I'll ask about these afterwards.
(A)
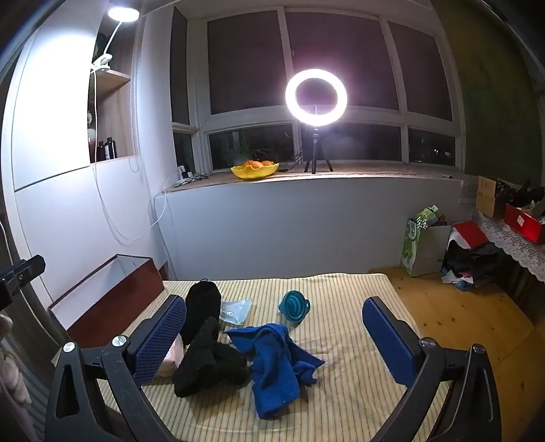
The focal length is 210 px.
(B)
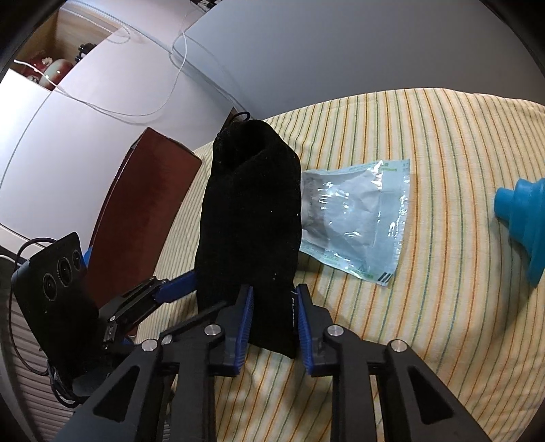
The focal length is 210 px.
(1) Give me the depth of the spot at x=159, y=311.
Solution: 228 mm
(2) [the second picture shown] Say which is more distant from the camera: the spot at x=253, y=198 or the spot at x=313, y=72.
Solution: the spot at x=313, y=72
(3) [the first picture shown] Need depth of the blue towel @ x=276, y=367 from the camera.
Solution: 253 mm
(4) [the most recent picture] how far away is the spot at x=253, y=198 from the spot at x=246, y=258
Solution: 34 mm
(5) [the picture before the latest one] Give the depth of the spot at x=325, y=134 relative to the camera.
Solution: 1348 mm
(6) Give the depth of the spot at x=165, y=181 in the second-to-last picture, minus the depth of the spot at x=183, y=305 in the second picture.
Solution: 729 mm
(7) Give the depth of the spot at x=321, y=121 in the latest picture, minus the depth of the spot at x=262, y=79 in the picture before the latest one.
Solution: -1030 mm
